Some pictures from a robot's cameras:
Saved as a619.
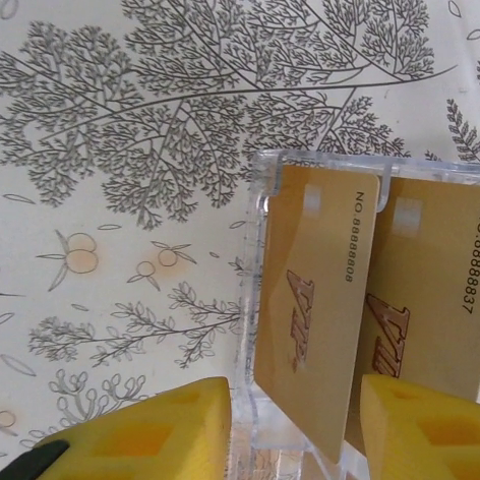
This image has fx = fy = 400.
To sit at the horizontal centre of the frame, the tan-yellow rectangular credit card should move left.
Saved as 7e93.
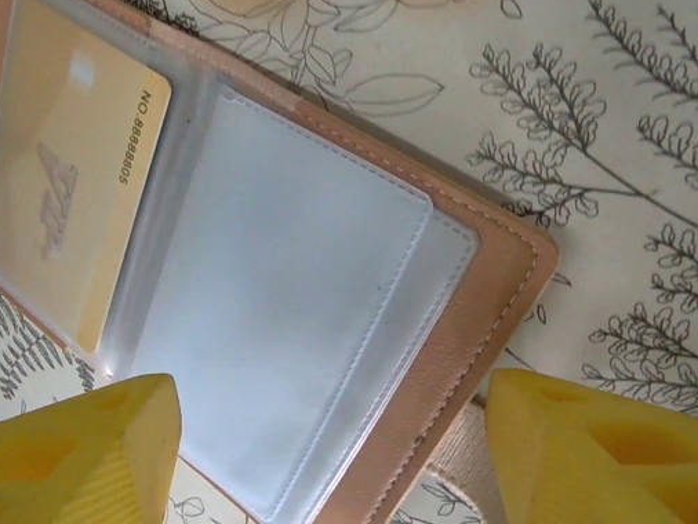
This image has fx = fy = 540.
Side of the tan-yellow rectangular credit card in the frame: left.
